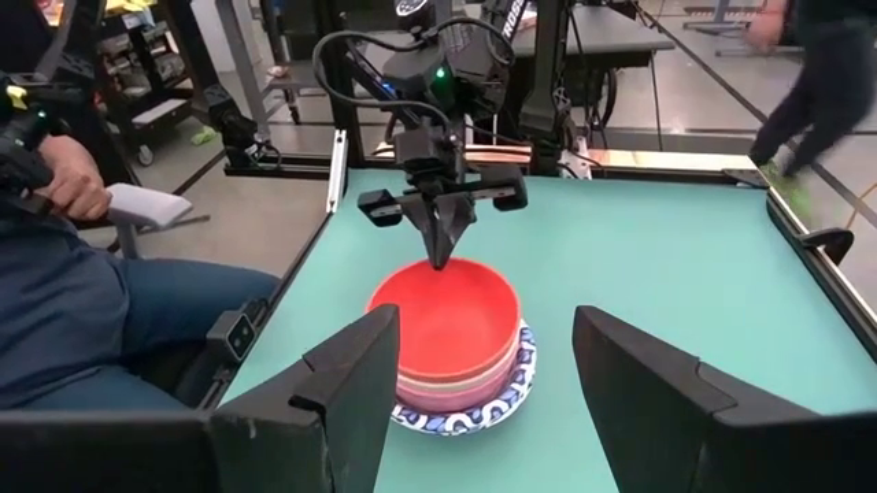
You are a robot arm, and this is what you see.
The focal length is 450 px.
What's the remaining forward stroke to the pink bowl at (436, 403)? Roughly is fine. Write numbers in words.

nine inches

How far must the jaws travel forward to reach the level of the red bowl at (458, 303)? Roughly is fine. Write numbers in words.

thirteen inches

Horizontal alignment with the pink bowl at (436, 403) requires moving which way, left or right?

left

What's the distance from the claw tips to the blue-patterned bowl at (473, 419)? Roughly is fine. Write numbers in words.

thirteen inches

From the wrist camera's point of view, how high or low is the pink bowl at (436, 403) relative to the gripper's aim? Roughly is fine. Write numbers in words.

nine inches down

